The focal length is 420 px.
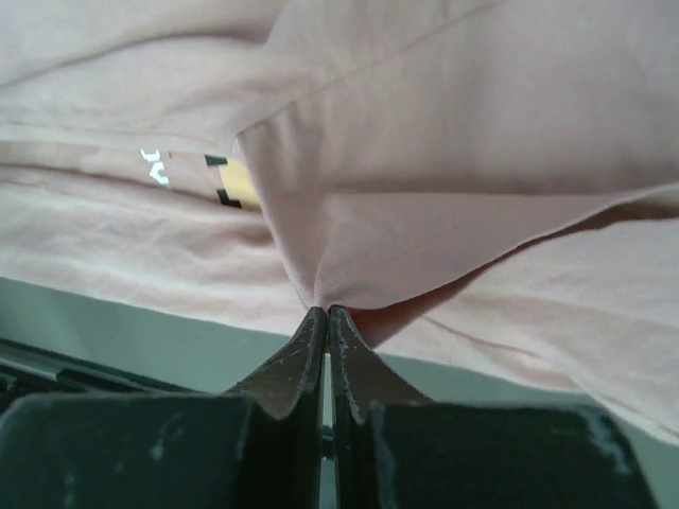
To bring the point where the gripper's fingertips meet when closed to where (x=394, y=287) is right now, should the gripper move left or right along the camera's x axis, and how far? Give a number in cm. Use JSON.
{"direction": "right", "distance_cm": 2.4}

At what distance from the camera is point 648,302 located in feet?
0.526

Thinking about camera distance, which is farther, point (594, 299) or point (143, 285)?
point (143, 285)

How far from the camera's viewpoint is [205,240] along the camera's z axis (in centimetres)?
24.4

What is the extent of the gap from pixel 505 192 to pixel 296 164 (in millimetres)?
95

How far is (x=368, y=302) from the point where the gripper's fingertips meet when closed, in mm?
15

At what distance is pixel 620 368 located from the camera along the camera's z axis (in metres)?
0.175

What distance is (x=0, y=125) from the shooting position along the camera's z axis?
0.275 metres

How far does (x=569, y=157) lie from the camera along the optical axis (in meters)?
0.153

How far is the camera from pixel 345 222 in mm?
190

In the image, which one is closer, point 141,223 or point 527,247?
point 527,247

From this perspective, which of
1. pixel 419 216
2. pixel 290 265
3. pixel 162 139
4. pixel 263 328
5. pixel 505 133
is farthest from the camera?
pixel 263 328

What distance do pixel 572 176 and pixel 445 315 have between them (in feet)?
0.276

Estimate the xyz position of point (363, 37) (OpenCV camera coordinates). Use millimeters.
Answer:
(9, -82, 154)

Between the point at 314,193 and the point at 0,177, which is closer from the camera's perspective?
the point at 314,193

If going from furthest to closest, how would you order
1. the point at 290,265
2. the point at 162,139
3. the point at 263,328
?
1. the point at 263,328
2. the point at 162,139
3. the point at 290,265

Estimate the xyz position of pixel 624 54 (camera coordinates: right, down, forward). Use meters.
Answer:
(0.091, -0.065, 0.131)

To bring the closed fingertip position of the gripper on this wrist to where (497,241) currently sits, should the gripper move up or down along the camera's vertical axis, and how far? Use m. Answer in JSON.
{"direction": "up", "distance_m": 0.027}

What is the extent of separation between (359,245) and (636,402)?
0.137 m

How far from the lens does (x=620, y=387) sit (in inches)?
6.99

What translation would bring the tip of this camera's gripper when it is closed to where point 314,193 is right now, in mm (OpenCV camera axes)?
(-8, -51, 52)

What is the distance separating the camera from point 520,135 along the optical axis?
0.505ft

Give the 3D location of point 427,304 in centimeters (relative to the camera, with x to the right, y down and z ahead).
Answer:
(3.3, 1.8, 15.8)

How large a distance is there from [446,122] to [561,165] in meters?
0.046

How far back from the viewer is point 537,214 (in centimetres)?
16.1

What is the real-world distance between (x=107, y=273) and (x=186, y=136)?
14.8cm

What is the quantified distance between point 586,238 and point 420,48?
0.096 metres
